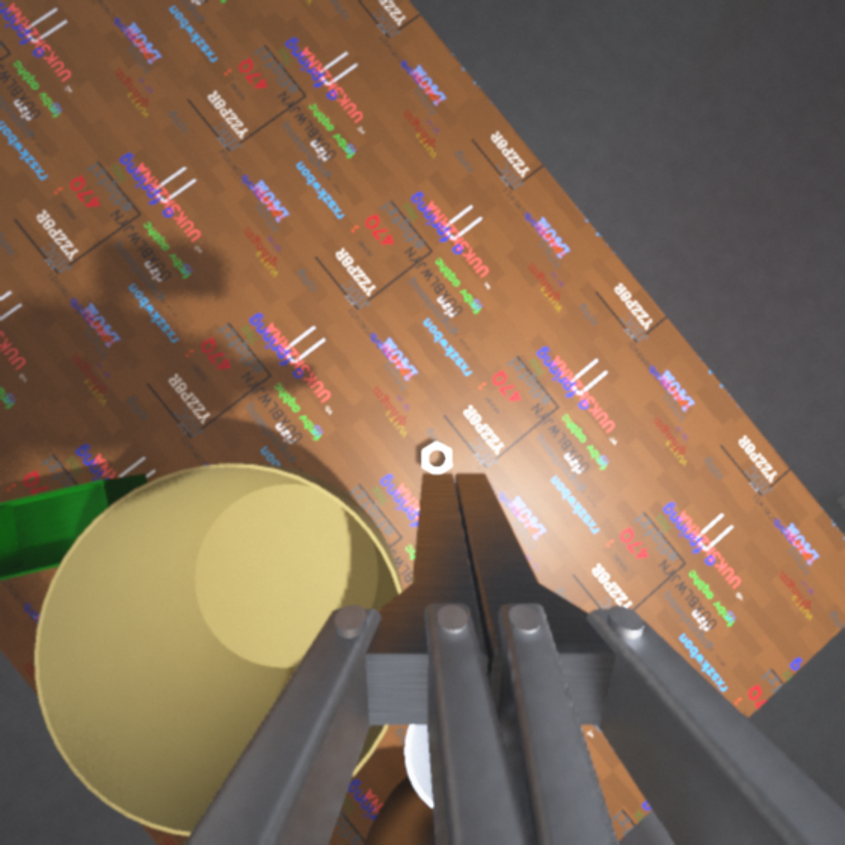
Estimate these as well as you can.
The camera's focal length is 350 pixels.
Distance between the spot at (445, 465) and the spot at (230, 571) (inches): 8
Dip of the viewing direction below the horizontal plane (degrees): 86
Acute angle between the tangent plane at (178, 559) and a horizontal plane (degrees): 69
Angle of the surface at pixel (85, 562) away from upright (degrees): 4
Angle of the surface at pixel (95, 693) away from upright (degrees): 6
